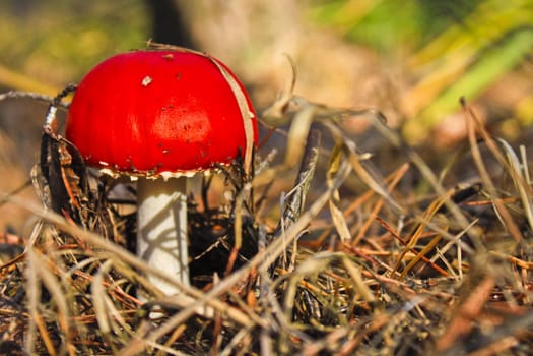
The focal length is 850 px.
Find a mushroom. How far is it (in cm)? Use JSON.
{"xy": [162, 136], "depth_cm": 31.1}
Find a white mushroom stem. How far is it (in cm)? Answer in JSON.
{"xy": [163, 229], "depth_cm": 35.2}
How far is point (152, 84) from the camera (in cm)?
31.2
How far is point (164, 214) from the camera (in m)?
0.35
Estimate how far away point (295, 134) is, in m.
0.26
